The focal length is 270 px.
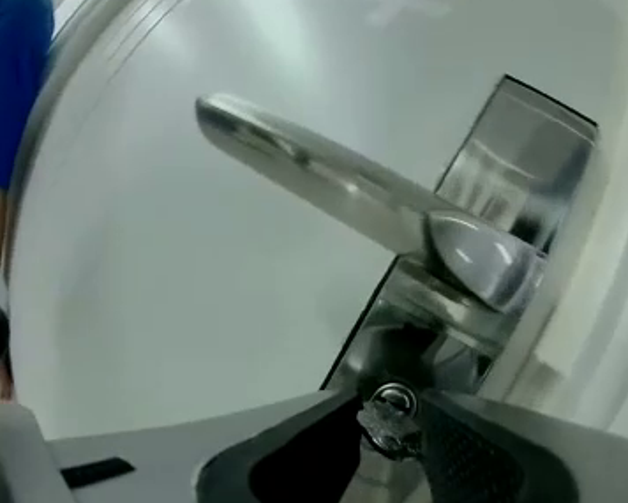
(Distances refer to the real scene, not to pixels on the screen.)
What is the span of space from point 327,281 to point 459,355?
7.8 centimetres

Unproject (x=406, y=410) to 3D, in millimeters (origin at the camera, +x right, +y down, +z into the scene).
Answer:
(43, 81, 117)

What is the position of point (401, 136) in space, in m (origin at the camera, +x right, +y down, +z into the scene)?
(0.048, -0.069, 0.144)

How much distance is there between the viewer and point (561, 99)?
108 millimetres

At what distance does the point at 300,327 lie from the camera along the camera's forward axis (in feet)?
0.48

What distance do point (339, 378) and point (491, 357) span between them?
7.6 cm

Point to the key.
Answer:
[385,415]

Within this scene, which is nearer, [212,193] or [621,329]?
[621,329]

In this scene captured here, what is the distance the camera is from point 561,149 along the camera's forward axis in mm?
101

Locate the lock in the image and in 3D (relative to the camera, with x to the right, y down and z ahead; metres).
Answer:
(411, 336), at (0.045, 0.040, 0.115)

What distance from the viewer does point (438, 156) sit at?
13.4 centimetres

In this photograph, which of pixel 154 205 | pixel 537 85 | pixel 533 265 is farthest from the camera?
pixel 154 205

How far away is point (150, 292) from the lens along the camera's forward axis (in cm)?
19.6

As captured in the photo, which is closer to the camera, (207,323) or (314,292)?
(314,292)

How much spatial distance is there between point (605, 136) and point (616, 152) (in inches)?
0.52

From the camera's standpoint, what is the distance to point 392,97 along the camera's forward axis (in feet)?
0.49

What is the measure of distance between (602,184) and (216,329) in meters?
0.25

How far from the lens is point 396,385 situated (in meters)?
0.11

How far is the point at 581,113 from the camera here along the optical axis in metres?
0.10

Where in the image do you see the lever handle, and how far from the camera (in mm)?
[351,186], 76 mm
